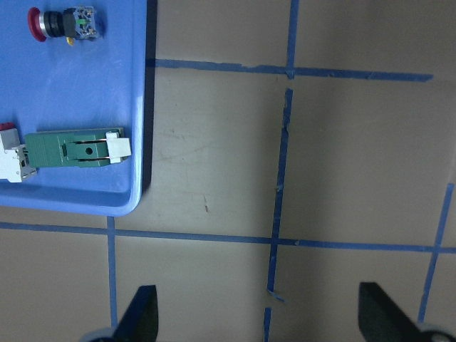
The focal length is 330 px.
the button at (65,23) side relative to gripper (left/right) ... left
remaining stroke from the gripper tips to the button at (65,23) (metres) ... 0.249
